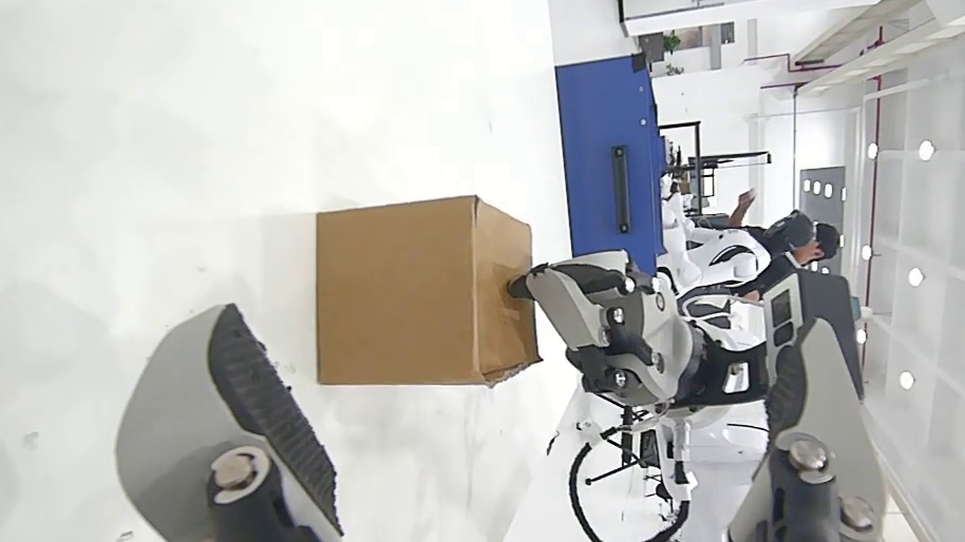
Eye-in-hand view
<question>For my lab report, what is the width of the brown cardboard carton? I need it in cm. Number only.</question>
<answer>8.6</answer>
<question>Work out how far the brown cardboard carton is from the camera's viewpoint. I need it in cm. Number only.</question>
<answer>22.2</answer>
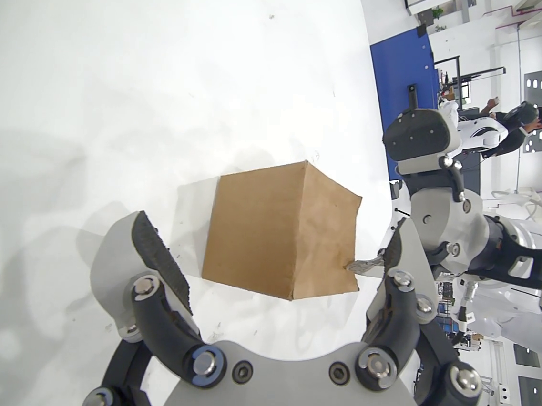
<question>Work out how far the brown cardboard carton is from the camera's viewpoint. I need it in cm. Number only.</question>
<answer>13.1</answer>
